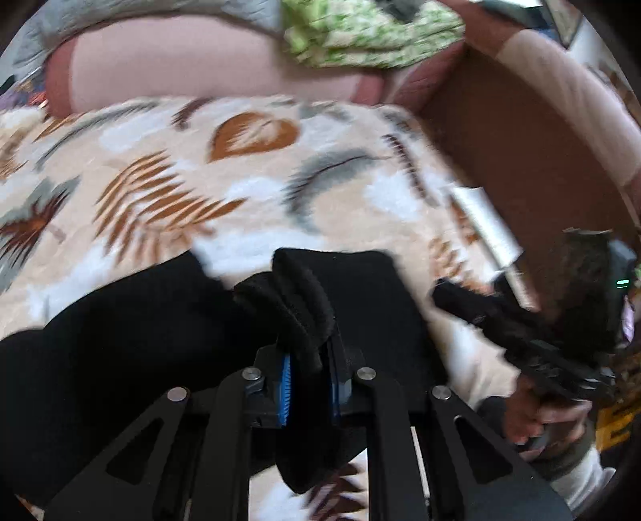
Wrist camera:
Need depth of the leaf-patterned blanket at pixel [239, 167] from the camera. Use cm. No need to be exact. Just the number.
26
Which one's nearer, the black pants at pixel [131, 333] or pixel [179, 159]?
black pants at pixel [131, 333]
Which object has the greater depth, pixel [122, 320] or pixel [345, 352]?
pixel [122, 320]
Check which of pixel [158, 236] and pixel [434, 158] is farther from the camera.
pixel [434, 158]
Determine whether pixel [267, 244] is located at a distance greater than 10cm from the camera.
yes
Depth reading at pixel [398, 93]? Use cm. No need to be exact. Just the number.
52
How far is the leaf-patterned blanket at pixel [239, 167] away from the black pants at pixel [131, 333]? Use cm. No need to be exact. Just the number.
21
